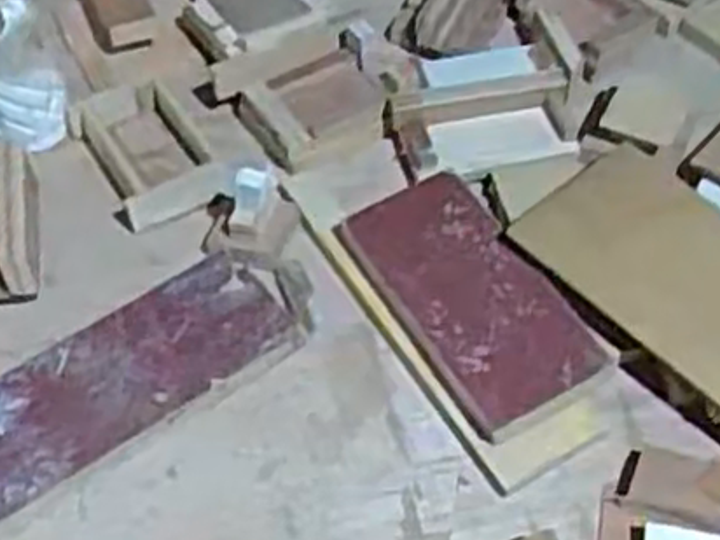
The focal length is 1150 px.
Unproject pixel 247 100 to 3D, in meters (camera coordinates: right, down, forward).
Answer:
(-0.086, -0.129, 0.885)

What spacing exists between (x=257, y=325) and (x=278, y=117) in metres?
0.200

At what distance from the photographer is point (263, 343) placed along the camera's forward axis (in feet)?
2.427

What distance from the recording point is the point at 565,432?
2.317 ft

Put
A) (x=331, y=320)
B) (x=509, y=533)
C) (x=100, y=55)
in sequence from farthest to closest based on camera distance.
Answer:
(x=100, y=55) → (x=331, y=320) → (x=509, y=533)

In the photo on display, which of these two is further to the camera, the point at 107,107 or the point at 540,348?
the point at 107,107

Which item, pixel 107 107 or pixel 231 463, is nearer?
pixel 231 463

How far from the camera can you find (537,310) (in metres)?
0.745

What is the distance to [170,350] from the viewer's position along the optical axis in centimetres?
74.6

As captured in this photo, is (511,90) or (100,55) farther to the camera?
(100,55)

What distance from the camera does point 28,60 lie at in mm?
850

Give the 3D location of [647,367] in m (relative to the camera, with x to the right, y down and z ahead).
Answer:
(0.188, 0.064, 0.747)

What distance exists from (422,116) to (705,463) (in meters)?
0.335

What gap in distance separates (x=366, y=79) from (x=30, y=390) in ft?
1.124

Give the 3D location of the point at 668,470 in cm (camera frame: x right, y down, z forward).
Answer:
(18.6, 12.1, 68.8)

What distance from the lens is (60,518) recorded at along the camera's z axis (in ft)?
2.292

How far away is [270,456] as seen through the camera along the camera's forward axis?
2.368 ft

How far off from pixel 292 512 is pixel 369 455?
0.201 ft

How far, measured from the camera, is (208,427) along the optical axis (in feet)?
2.371

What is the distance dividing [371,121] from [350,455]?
0.905 ft

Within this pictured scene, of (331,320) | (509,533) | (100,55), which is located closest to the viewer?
(509,533)

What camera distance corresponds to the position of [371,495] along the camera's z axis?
705 mm

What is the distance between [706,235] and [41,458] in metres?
0.460
